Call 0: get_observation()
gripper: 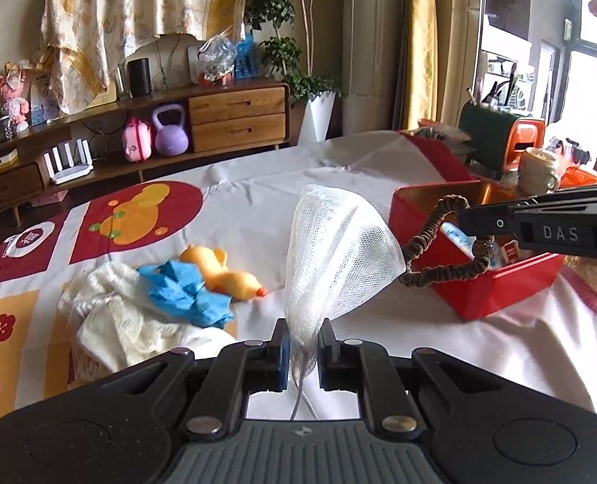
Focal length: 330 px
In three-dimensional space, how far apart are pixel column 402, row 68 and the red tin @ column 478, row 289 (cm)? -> 161.6 centimeters
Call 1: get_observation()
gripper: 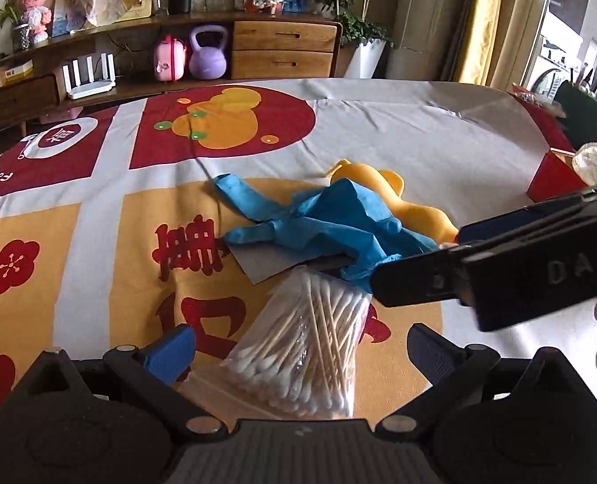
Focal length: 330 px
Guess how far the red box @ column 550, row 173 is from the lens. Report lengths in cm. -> 28.6 centimeters
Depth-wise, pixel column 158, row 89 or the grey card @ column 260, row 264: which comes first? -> The grey card @ column 260, row 264
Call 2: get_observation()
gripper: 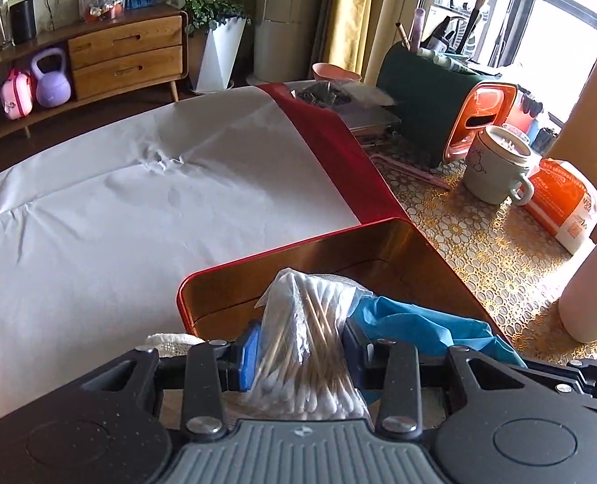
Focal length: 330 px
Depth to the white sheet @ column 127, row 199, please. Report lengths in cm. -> 30.3 centimeters
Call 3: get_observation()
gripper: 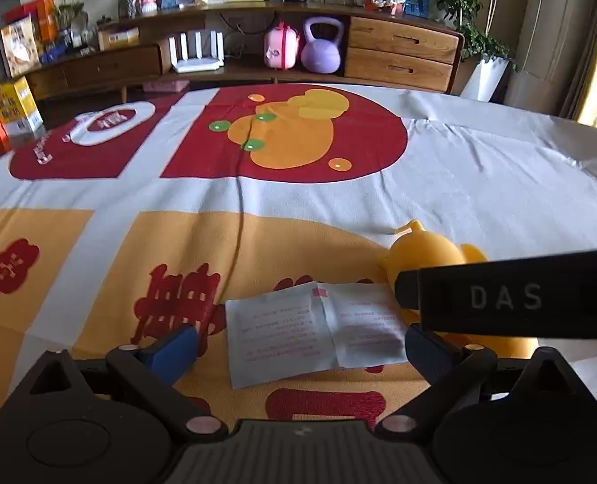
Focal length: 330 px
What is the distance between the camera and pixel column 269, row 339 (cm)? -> 14.8 centimeters
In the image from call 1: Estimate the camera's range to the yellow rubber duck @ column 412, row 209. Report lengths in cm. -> 22.8 centimeters
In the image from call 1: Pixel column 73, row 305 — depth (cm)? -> 16.4 centimeters
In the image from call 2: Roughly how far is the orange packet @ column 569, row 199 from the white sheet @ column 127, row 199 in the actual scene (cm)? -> 53.7 centimeters
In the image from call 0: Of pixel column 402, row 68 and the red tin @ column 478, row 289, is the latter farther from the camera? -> No
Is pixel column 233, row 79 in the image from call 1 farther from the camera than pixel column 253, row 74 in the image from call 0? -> No
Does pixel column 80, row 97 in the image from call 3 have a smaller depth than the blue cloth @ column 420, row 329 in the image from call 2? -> No
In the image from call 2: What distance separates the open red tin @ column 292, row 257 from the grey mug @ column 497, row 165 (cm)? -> 28.4 centimeters
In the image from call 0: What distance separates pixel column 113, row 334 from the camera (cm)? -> 21.6 centimeters
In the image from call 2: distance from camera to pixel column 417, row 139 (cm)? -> 39.6 centimeters
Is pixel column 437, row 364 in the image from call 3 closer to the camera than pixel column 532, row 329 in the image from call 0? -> Yes
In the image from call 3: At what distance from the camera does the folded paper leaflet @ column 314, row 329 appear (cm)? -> 15.2 centimeters
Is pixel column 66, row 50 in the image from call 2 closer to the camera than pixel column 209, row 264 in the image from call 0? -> No
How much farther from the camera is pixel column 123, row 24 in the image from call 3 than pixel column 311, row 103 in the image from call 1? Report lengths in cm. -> 73.5 centimeters
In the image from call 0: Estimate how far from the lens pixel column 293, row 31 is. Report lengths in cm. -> 155.2 centimeters
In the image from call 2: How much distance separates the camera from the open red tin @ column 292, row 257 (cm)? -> 22.3 centimeters
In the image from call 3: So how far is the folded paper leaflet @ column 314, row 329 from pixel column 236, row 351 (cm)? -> 3.7 centimeters
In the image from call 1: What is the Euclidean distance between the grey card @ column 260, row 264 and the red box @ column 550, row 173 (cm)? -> 32.6 centimeters
